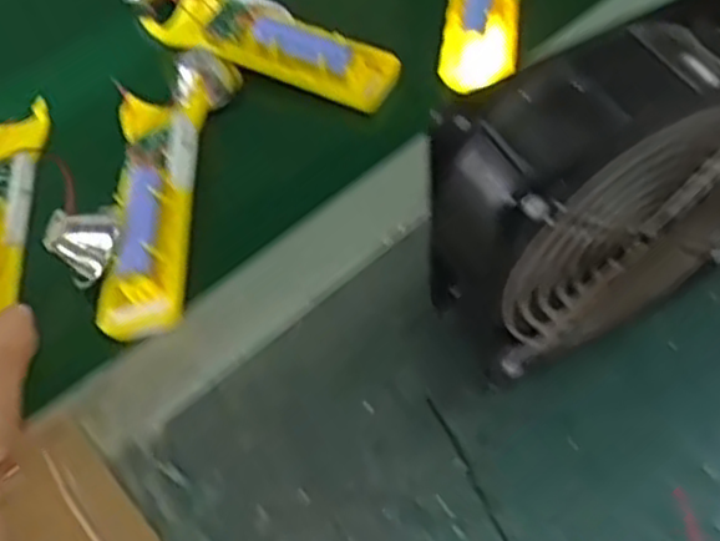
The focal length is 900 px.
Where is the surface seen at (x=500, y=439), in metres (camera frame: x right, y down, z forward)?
(0.063, 0.076, 0.413)

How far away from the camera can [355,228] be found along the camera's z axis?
1.629 ft

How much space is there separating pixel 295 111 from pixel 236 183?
5.7cm

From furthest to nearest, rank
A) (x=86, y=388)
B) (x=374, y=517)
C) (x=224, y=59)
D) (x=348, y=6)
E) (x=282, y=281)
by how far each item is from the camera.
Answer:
(x=348, y=6)
(x=224, y=59)
(x=282, y=281)
(x=86, y=388)
(x=374, y=517)

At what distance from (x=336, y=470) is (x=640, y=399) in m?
0.141

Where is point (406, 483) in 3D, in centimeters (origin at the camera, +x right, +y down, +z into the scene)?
(2.1, 9.4, 40.4)

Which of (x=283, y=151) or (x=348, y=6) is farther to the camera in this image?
(x=348, y=6)

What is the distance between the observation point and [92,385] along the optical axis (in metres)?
0.441

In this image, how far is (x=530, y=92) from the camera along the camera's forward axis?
0.335 m

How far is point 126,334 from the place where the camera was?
45.1 centimetres

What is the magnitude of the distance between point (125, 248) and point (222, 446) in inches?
4.46

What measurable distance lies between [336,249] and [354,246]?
0.037 feet

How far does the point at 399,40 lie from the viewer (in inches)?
38.69

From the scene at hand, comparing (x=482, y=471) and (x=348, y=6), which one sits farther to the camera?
(x=348, y=6)

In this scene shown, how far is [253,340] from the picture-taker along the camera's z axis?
45.4 centimetres

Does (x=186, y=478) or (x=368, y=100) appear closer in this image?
(x=186, y=478)

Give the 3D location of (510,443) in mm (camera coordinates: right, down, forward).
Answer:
(68, 77, 411)

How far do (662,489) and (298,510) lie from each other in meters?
0.157

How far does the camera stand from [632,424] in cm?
40.5

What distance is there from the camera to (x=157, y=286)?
17.78 inches

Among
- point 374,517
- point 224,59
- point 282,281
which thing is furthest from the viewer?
point 224,59

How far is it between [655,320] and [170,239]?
9.64 inches

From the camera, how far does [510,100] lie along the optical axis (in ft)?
1.118
